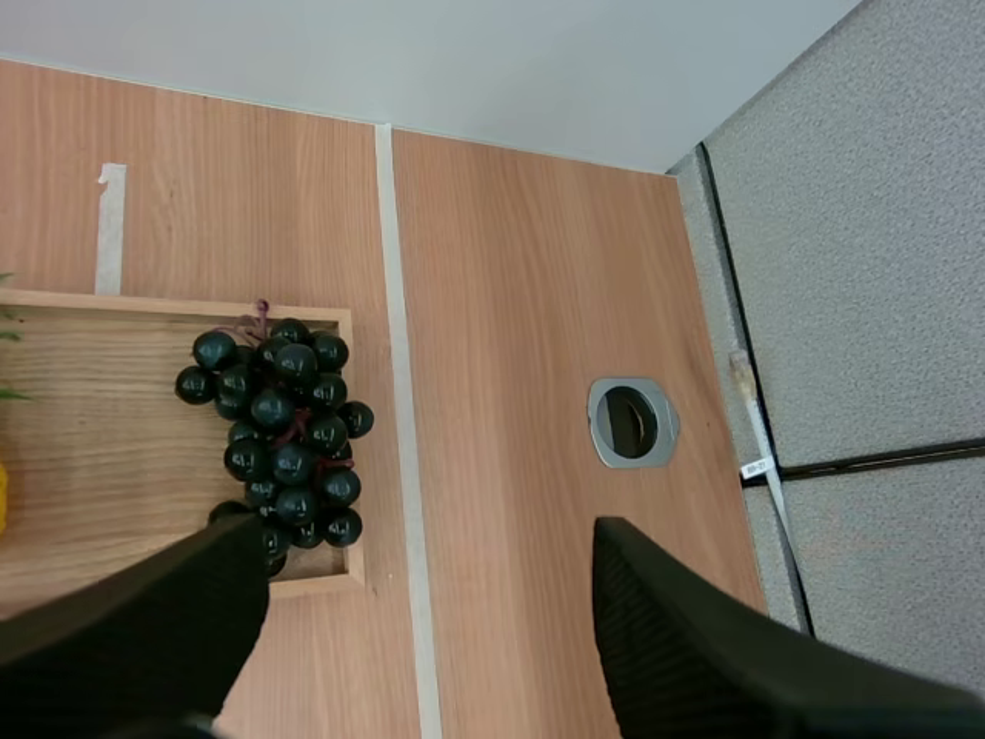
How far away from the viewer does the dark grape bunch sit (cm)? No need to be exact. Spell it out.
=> thirty centimetres
